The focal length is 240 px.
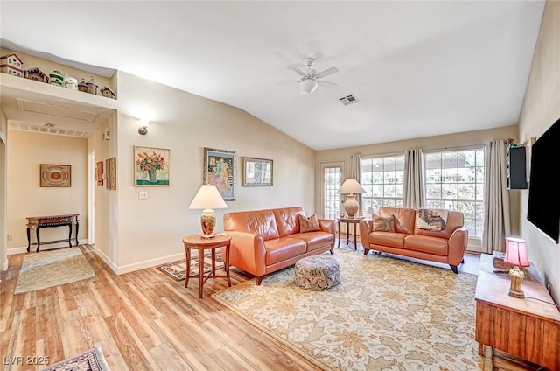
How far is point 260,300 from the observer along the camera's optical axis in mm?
2805

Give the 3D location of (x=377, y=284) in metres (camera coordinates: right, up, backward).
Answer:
(1.32, -1.34, -3.26)

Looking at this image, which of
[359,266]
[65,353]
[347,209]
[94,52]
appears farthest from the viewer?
[347,209]

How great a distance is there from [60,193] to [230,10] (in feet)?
18.6

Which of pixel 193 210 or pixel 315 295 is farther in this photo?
pixel 193 210

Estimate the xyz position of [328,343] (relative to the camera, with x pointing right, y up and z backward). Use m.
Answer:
(0.41, -1.34, -2.05)

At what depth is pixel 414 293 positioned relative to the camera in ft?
9.83

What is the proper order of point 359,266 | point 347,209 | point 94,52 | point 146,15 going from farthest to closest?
point 347,209 → point 359,266 → point 94,52 → point 146,15

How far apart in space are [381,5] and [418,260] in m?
3.98

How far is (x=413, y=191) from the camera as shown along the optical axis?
5469mm

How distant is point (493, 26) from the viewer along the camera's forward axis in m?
2.51

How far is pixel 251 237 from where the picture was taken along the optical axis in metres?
3.27

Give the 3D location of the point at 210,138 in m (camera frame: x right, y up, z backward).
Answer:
(-1.39, 0.93, -4.81)

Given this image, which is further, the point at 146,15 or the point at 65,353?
the point at 146,15

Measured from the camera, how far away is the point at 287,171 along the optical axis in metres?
6.54

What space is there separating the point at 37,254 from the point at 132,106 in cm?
372

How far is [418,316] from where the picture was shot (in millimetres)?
2479

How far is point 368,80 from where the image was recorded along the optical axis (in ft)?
12.1

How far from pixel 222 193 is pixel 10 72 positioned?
10.8 ft

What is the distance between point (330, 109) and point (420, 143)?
2.40m

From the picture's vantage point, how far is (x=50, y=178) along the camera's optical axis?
5.26 metres

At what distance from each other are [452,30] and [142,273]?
5.09 m

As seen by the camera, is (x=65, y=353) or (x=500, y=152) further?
(x=500, y=152)
